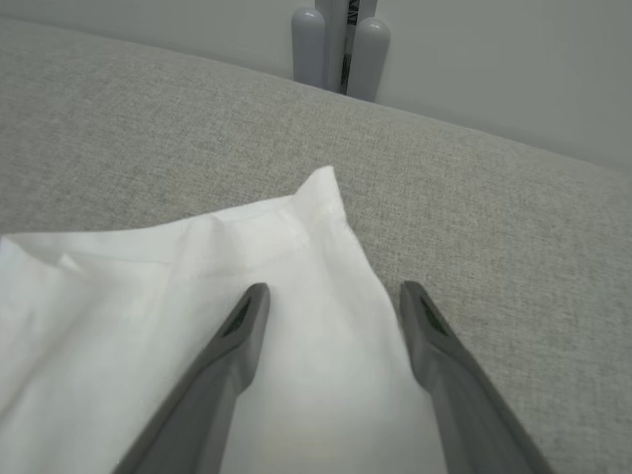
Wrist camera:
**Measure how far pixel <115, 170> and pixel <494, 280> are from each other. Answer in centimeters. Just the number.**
13.4

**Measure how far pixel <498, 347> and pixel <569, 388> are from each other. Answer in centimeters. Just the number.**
2.3

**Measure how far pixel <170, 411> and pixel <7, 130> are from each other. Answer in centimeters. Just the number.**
12.9

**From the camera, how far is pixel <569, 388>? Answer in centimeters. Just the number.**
8.6

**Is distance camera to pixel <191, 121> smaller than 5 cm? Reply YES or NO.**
NO

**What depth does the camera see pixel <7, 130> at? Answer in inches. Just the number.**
4.8

